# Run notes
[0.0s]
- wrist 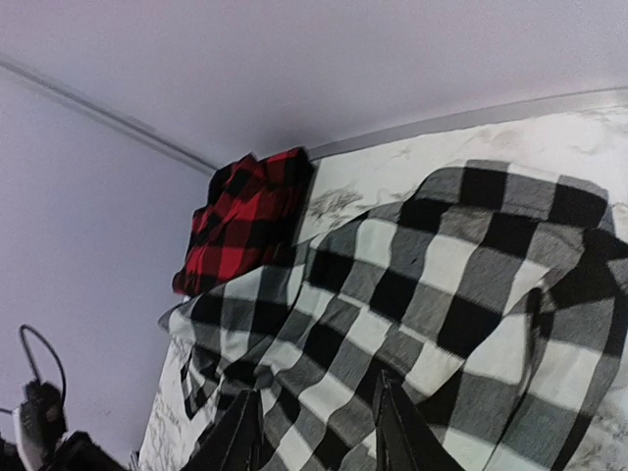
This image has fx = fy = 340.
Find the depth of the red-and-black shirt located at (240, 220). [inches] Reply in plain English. 16.3 inches, roughly.
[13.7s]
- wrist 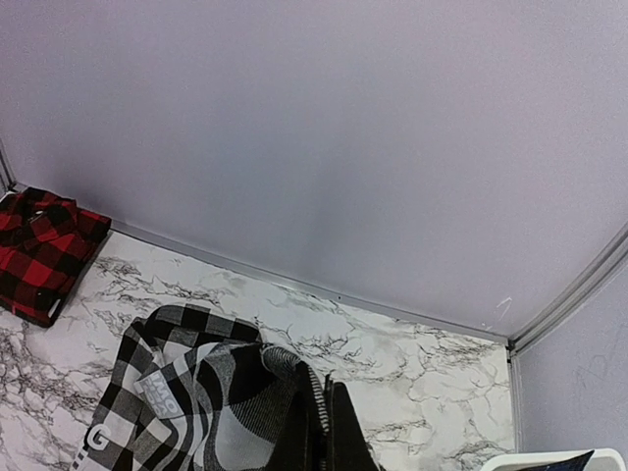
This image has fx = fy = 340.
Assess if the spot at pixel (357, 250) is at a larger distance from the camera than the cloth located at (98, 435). yes
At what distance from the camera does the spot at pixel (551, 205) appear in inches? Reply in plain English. The spot at pixel (551, 205) sits about 14.9 inches away.
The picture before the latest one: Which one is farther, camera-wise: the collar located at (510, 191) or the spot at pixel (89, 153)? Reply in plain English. The more distant is the spot at pixel (89, 153).
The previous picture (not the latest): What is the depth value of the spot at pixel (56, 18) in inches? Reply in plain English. It's 12.6 inches away.
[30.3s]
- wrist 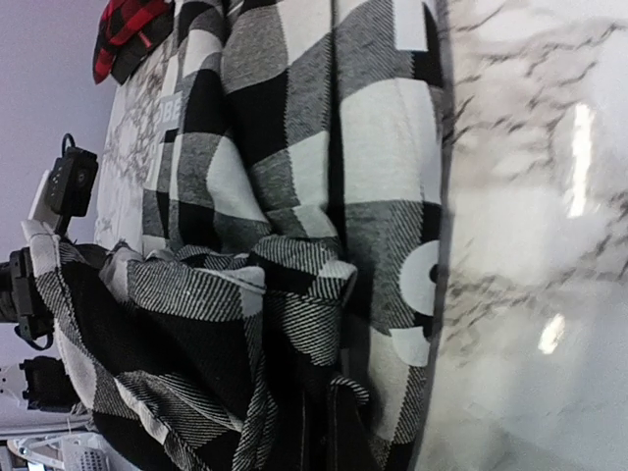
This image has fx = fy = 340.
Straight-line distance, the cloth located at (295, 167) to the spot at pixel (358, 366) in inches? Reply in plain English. Looks like 2.9 inches.
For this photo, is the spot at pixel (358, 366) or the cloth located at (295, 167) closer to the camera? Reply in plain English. The spot at pixel (358, 366) is closer.
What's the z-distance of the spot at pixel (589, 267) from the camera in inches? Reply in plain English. About 2.5 inches from the camera.
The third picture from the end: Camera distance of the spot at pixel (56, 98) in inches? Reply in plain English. Somewhere near 21.5 inches.
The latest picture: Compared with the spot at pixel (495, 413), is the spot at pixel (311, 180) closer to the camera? no
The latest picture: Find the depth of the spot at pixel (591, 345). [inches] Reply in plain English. The depth is 2.4 inches.
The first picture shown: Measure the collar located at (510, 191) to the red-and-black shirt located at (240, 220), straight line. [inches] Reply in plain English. It comes to 12.0 inches.
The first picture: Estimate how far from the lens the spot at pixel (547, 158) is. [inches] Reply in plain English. Close to 7.9 inches.
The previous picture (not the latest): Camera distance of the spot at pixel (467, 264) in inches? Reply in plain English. Maybe 18.8 inches.
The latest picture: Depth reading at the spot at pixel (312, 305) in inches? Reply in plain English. Estimated at 3.5 inches.
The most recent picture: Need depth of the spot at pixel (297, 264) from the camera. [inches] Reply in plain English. The depth is 3.8 inches.
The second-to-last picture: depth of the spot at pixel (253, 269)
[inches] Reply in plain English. Approximately 22.3 inches.
